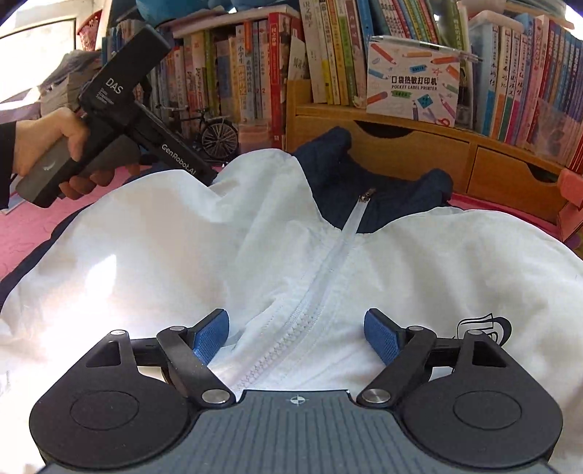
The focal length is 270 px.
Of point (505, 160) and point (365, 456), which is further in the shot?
point (505, 160)

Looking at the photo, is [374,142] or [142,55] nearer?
[142,55]

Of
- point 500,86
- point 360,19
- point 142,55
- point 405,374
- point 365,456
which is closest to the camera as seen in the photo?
point 365,456

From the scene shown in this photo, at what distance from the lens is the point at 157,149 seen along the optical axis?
18.8 cm

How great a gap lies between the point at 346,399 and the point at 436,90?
0.334 meters

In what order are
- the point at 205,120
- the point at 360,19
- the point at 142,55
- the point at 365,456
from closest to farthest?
the point at 365,456, the point at 142,55, the point at 360,19, the point at 205,120

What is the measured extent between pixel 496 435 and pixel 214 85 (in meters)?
0.485

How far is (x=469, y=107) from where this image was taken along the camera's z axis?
0.920 ft

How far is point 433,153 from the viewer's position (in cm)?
29.4

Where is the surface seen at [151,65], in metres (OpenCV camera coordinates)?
(-0.104, -0.132, 0.141)

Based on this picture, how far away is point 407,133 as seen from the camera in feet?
0.972

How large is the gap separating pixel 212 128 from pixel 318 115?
0.178m

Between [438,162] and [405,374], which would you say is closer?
[405,374]

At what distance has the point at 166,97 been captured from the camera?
0.374 m

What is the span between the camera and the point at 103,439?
0.033 m

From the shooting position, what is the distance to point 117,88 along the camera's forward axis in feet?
0.457

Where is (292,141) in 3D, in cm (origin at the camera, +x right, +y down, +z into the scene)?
(-0.7, -14.7, 34.8)

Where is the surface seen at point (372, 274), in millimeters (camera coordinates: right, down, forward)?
(46, 15, 165)

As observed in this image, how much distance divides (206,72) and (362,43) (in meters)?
0.244

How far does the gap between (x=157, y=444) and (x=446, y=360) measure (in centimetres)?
8.9

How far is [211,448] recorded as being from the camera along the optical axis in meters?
0.039

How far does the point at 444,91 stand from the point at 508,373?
1.045 feet

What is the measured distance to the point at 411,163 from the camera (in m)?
0.311
